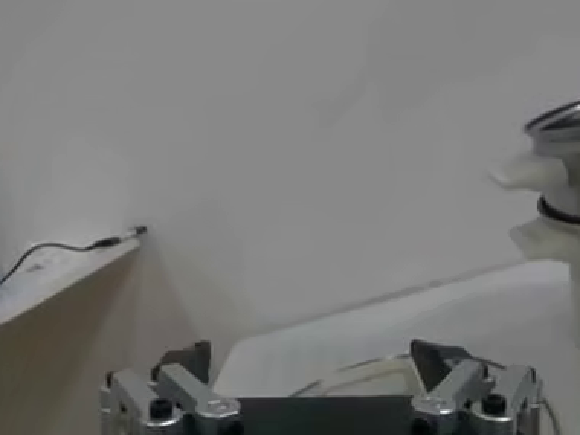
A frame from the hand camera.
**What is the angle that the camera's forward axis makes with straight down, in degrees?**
81

